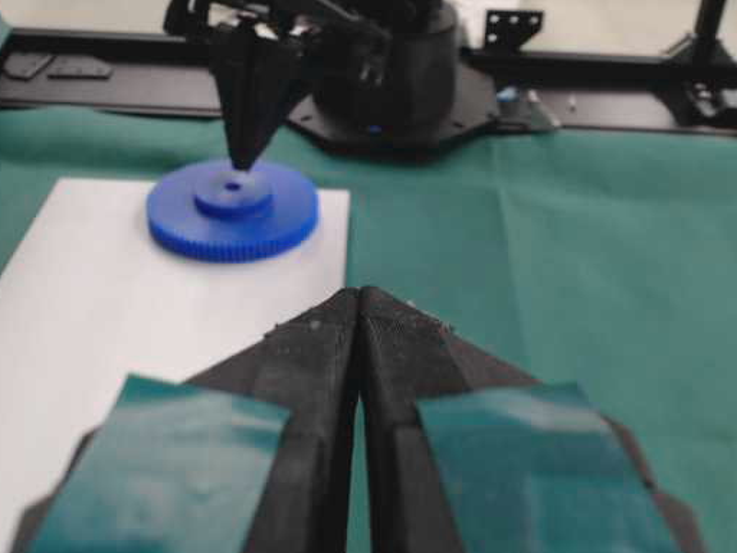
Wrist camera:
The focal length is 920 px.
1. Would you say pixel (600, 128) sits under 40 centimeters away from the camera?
No.
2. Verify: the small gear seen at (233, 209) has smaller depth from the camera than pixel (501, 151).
Yes.
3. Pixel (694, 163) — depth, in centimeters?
73.9 centimeters or so.
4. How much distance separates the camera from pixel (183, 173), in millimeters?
Looks like 666 millimeters.
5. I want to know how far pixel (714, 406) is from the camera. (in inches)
Approximately 19.9 inches.
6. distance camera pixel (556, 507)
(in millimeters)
Its depth is about 73 millimeters.
